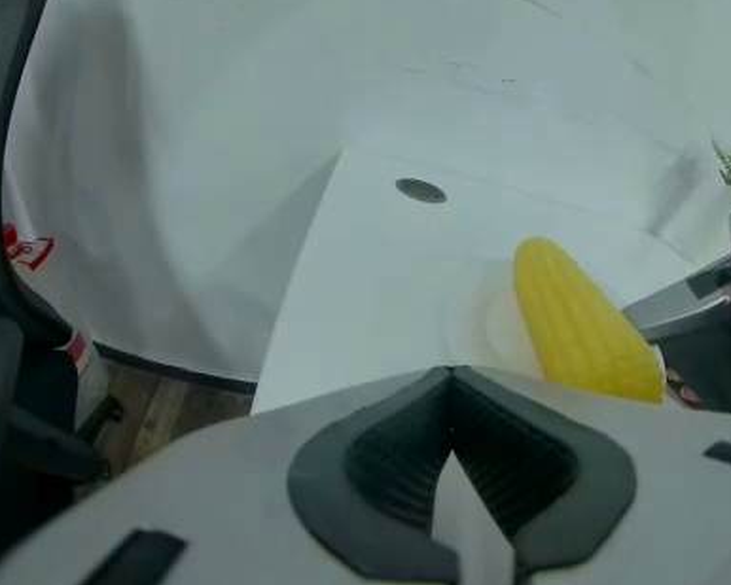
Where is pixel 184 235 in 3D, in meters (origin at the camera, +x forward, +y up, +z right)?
(0.553, 0.098, -0.367)

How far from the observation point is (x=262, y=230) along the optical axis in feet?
1.76

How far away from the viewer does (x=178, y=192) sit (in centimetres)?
49.1

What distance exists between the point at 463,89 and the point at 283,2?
299 millimetres

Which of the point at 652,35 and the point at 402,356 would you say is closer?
the point at 402,356

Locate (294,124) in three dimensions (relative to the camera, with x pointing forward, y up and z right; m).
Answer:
(0.403, 0.253, -0.122)

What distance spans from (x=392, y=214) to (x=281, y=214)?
297mm

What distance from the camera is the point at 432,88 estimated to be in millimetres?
348

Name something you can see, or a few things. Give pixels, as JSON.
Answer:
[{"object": "corn", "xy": [584, 326]}]

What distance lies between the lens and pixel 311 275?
199mm

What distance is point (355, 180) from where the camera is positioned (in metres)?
0.33

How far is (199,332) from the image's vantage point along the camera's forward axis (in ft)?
2.46

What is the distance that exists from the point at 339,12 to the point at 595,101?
45.6cm

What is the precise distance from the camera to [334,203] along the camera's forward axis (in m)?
0.28

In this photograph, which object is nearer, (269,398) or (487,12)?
(269,398)

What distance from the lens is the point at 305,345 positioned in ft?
0.52

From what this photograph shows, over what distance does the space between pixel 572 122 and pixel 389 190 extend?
370mm

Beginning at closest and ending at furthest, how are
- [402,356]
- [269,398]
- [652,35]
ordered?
[269,398] → [402,356] → [652,35]
